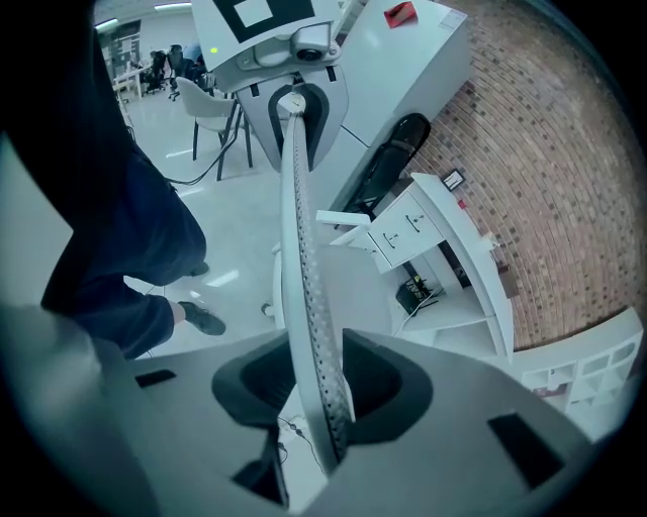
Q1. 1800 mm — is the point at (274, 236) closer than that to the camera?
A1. Yes

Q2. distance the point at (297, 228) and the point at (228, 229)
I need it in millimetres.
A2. 1009 mm or so.

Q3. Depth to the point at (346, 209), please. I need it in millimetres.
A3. Estimated at 1066 mm.

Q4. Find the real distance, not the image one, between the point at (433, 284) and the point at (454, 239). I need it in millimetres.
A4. Somewhere around 771 mm.

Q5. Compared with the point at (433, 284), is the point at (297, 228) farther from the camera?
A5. No

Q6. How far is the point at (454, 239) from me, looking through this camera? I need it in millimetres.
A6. I'd say 585 mm.

